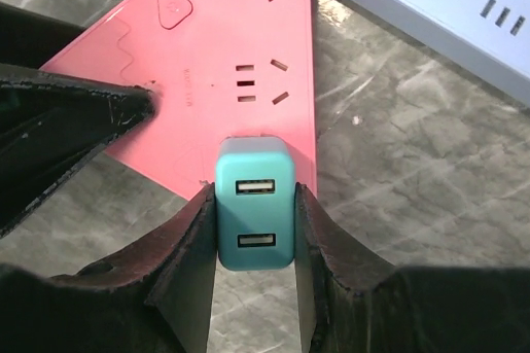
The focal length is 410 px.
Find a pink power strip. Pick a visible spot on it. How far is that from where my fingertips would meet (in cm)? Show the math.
Where the fingertips would meet: pixel (256, 195), depth ≈ 14.9 cm
Pink power strip: pixel (233, 34), depth ≈ 16.3 cm
Ahead = object depth - fingertip depth = 16.3 - 14.9 = 1.4 cm
Right of the fingertips ≈ -1.0 cm
Down from the fingertips ≈ -6.3 cm
Straight-line distance = √(ahead² + right² + down²) = √(1.4² + (-1.0)² + (-6.3)²) = 6.5 cm
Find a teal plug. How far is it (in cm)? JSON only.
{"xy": [255, 205], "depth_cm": 13.1}
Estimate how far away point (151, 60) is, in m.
0.17
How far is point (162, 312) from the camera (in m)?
0.07
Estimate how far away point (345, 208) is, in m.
0.21
